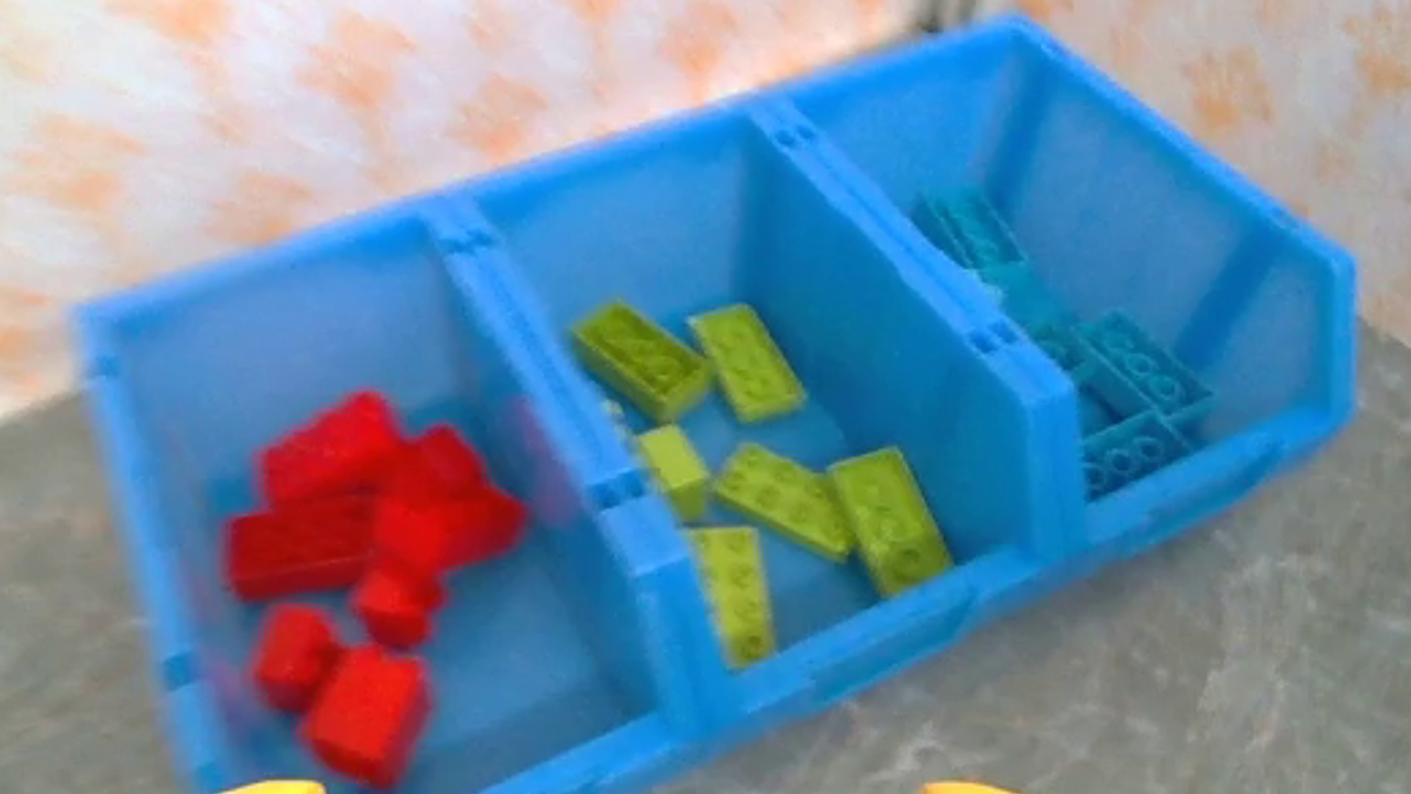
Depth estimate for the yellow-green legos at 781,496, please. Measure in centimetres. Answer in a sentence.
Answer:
The yellow-green legos at 781,496 is at a depth of 46.5 centimetres.
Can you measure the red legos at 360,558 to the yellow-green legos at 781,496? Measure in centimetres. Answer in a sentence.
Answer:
The straight-line distance between the red legos at 360,558 and the yellow-green legos at 781,496 is 18.1 centimetres.
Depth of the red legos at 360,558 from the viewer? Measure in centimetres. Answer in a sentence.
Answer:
The range from the camera to the red legos at 360,558 is 43.9 centimetres.
